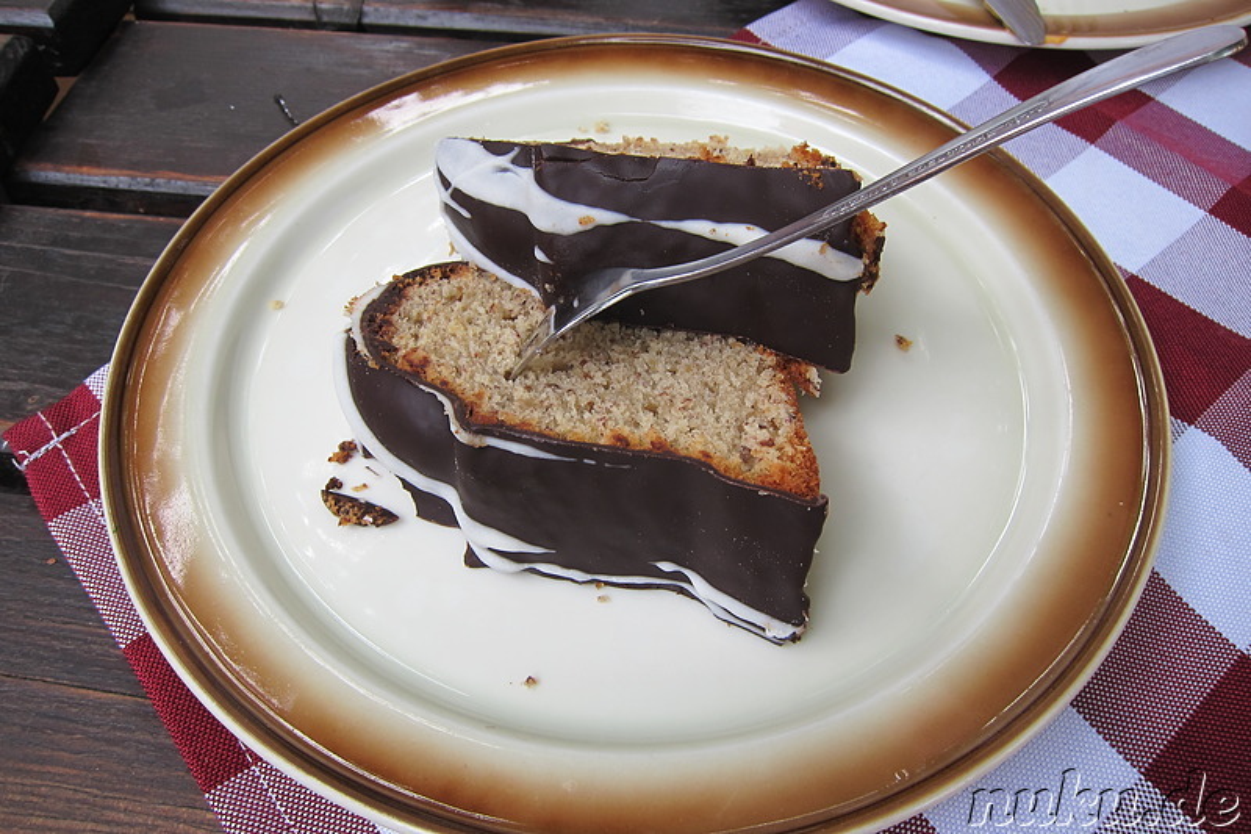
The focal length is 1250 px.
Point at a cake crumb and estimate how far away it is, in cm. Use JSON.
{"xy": [354, 507], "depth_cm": 27.3}
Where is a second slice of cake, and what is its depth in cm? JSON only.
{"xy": [670, 226], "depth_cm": 26.2}
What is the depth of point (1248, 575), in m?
0.263
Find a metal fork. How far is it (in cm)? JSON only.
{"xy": [896, 182], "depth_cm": 24.7}
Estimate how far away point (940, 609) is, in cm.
25.7
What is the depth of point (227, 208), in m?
0.313
